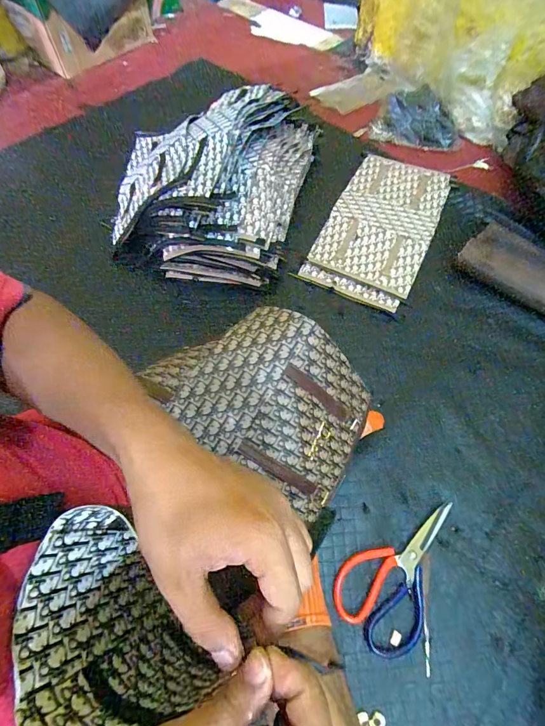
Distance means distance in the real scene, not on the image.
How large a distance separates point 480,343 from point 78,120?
4.138 ft

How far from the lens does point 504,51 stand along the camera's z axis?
0.948 m

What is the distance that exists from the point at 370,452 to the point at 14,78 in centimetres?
152.8

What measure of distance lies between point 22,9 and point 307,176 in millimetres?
1125

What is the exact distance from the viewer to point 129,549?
1.105ft

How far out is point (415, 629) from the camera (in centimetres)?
50.1

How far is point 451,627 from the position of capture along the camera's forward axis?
19.89 inches

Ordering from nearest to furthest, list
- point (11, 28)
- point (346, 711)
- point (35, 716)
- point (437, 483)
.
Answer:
point (35, 716) → point (346, 711) → point (437, 483) → point (11, 28)

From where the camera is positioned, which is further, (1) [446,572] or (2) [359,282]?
(2) [359,282]

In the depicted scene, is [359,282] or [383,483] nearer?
[383,483]

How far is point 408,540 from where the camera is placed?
0.548 meters

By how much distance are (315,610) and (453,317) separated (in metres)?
0.580

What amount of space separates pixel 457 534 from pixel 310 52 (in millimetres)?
1609

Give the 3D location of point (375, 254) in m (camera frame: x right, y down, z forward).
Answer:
(0.229, -0.244, 0.841)

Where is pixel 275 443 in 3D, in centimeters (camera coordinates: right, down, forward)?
(0.4, 9.4, 43.8)

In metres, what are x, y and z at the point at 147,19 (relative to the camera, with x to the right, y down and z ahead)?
(-0.415, -1.135, 1.242)

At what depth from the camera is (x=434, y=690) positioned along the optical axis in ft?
1.548

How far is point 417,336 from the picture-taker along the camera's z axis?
0.733 meters

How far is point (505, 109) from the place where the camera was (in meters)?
1.056

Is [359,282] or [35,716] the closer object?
[35,716]

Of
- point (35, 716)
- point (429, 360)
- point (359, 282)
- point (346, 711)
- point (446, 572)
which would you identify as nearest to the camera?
point (35, 716)

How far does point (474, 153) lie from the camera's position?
1.042m

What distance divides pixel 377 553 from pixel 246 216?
24.36 inches
